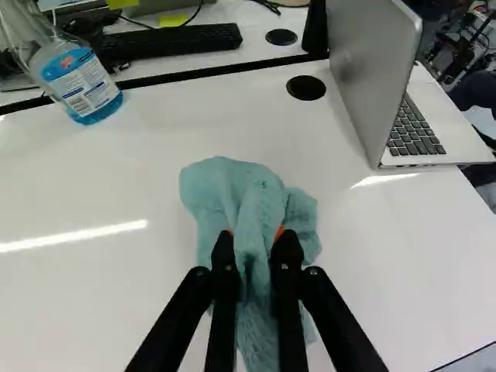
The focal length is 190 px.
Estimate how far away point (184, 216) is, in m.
0.28
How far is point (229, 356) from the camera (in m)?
0.08
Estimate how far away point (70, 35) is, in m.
0.29
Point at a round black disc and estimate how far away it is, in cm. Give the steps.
Position in the image: (306, 87)
Opposite edges: (286, 88), (325, 88)
Size in the image = 325 - 286 = 39 px
Physical size ≈ 8.9 cm
Depth = focal length * physical size / size in the image = 190 * 8.9 / 39 = 43.4 cm
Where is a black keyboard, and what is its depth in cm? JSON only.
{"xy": [170, 44], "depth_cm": 45.3}
